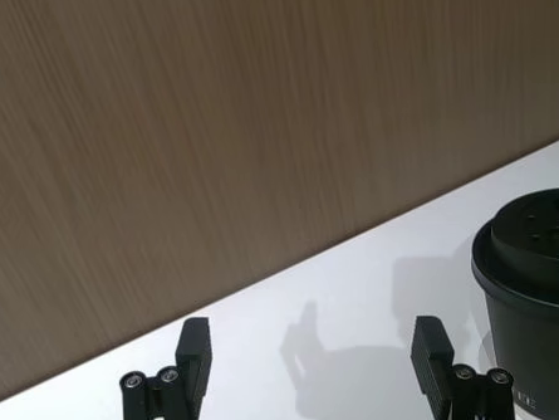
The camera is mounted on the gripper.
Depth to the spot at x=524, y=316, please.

About 20.4 centimetres

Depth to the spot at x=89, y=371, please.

About 35.9 centimetres

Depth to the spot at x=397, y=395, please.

About 27.9 centimetres

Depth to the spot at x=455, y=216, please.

About 42.6 centimetres

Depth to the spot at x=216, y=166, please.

About 36.2 centimetres

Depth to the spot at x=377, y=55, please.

About 38.7 centimetres

